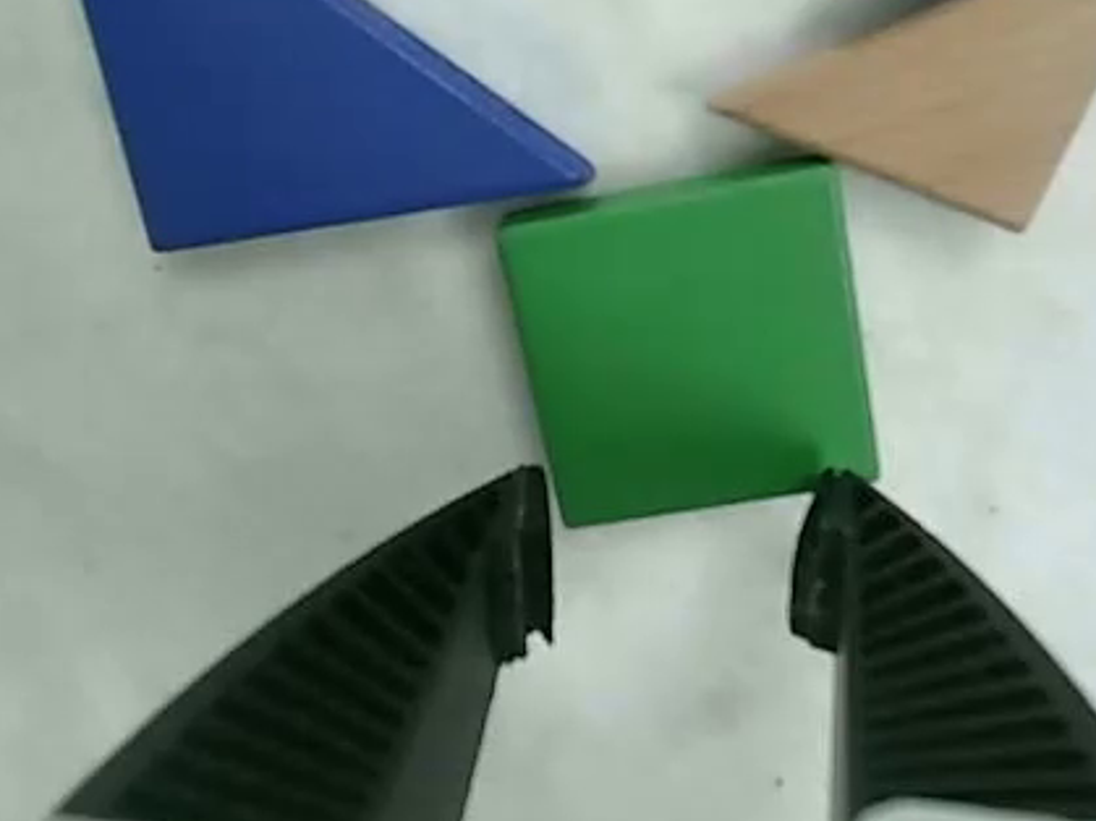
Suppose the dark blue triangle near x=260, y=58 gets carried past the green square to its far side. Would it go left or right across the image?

right

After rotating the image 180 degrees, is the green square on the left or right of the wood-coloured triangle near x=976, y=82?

right

